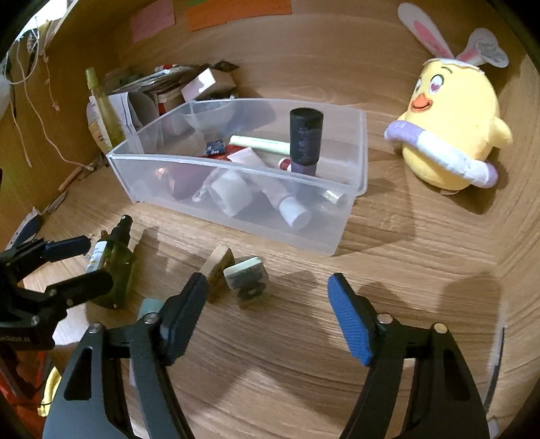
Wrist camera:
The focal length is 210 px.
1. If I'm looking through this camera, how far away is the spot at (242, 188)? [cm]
14.2 cm from the camera.
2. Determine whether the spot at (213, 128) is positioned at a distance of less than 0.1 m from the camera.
No.
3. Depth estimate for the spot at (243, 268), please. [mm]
About 125 mm from the camera.
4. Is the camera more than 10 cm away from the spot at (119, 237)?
Yes.
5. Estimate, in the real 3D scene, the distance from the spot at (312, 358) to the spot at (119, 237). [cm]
About 18.8 cm.
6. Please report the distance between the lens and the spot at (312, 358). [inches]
About 4.4 in from the camera.
